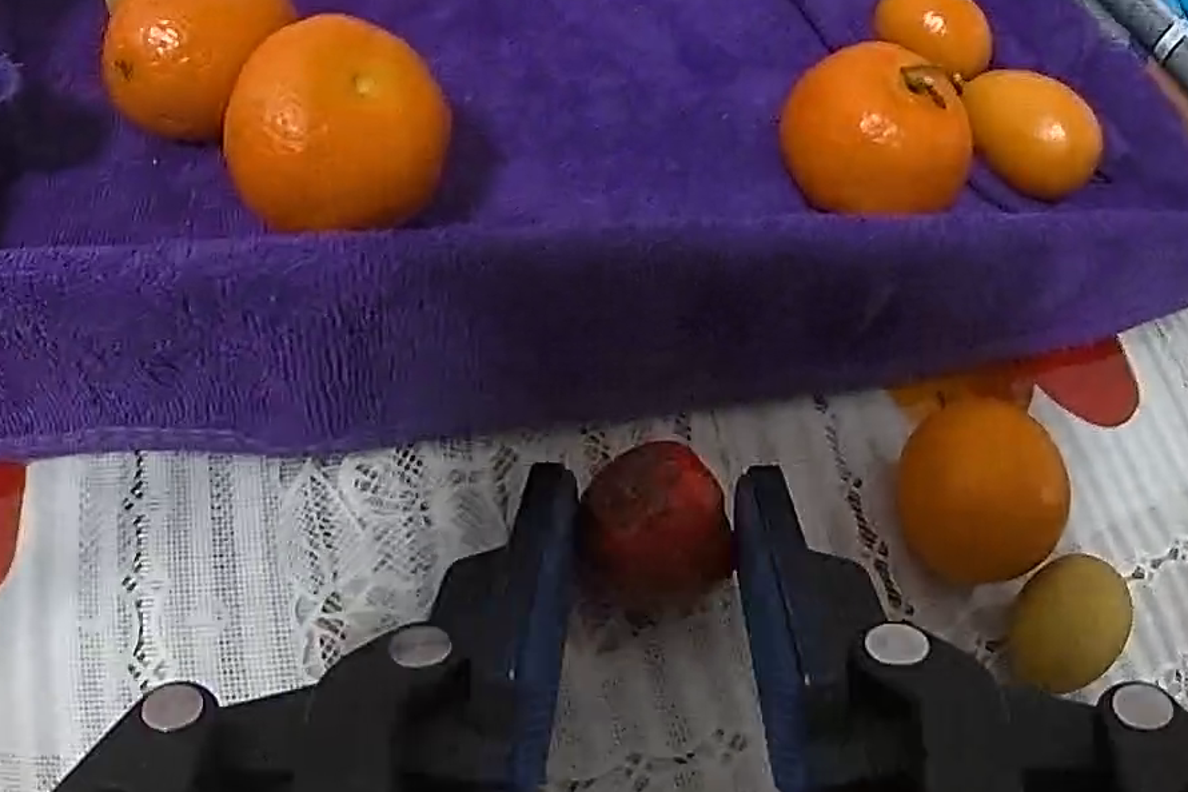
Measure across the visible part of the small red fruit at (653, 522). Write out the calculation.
Actual span: about 2.3 cm
Edge pixels: (628, 451), (680, 598)
Span in the image = sqrt((680 - 628)^2 + (598 - 451)^2) = 156 px
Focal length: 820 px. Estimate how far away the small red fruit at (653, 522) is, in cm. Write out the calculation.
Distance from the camera = focal length * actual span / span in the image = 820 * 2.3 / 156 = 12.1 cm
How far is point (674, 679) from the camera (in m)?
0.114
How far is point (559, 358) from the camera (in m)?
0.123
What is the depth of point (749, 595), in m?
0.100
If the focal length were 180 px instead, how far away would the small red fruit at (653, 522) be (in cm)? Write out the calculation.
Distance from the camera = focal length * actual span / span in the image = 180 * 2.3 / 156 = 2.7 cm
